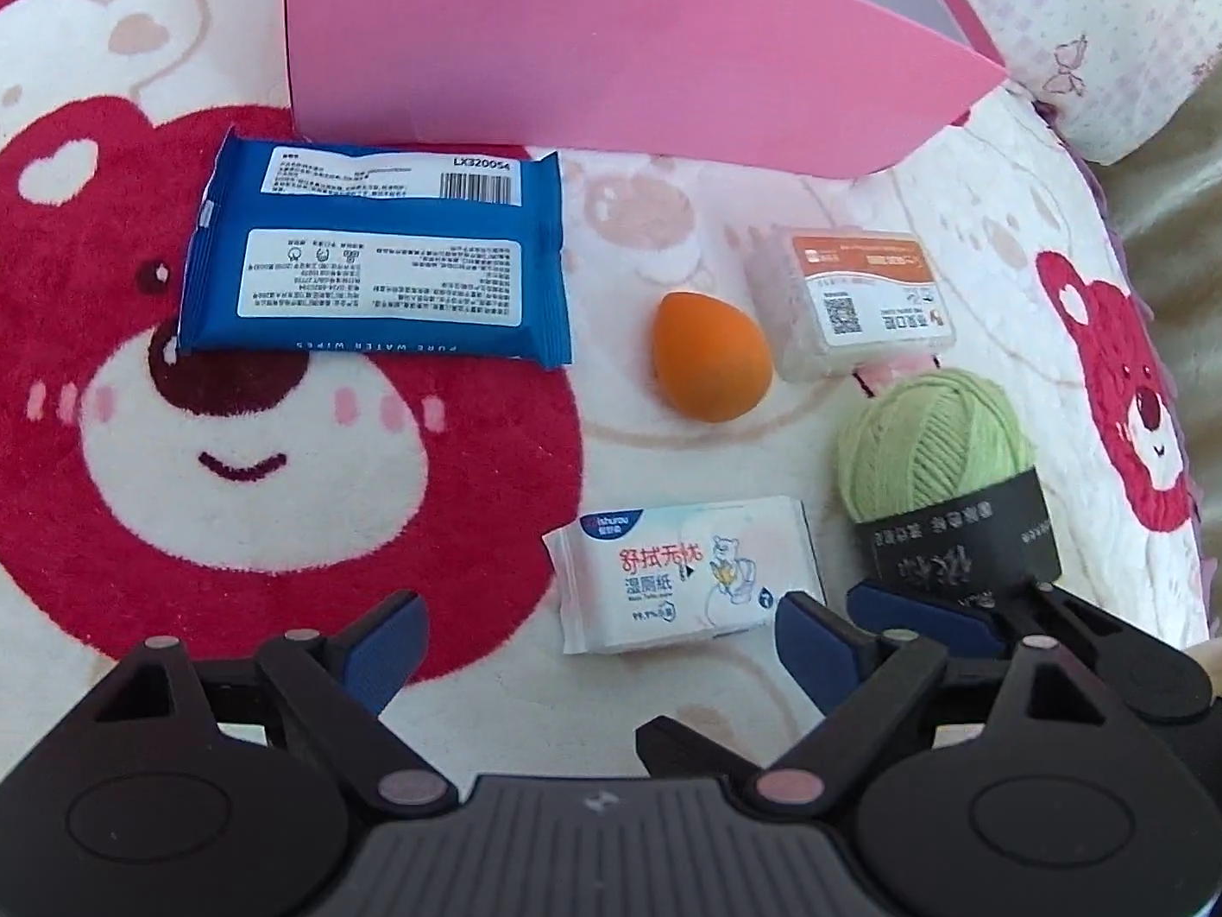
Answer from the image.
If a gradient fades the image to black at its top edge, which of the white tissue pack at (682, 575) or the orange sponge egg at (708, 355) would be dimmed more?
the orange sponge egg
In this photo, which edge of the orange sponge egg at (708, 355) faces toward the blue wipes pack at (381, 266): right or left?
left
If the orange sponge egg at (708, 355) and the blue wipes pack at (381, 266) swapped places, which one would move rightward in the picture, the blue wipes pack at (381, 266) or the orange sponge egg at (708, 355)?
the blue wipes pack
